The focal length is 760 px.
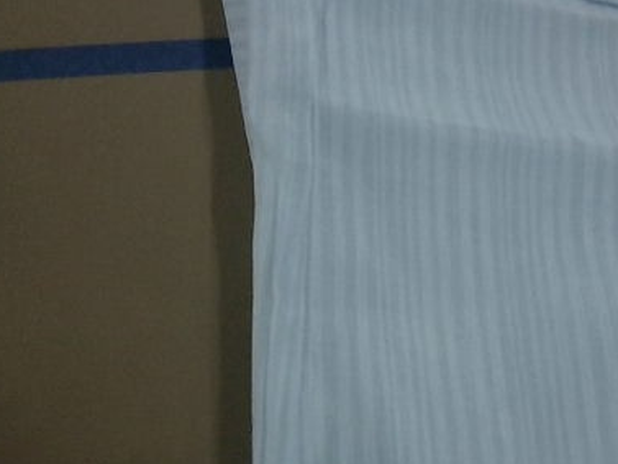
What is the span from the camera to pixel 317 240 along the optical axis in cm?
20.0

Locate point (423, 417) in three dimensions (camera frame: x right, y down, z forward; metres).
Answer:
(0.029, 0.046, 0.187)

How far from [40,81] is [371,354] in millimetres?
120

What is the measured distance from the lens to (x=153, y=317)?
19.9 cm

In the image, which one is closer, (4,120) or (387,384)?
(387,384)

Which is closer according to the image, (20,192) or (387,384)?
(387,384)

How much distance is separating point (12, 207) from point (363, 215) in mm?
94

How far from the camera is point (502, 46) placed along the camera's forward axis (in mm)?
226

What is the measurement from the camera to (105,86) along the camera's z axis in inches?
8.67

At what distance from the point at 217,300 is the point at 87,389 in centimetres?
3.9

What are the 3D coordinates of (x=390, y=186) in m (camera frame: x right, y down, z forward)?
(0.022, -0.012, 0.207)

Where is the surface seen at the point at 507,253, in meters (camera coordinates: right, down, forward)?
(0.054, 0.006, 0.205)

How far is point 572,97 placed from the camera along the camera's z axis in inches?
8.79

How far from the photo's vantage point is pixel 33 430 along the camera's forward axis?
18.9cm

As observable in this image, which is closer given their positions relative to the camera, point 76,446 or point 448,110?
point 76,446

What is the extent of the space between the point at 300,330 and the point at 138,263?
0.155ft

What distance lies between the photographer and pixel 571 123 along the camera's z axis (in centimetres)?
21.9

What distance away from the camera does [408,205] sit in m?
0.206

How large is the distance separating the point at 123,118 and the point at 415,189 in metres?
0.084

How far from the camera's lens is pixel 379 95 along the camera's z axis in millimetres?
214

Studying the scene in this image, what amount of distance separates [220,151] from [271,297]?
0.047m
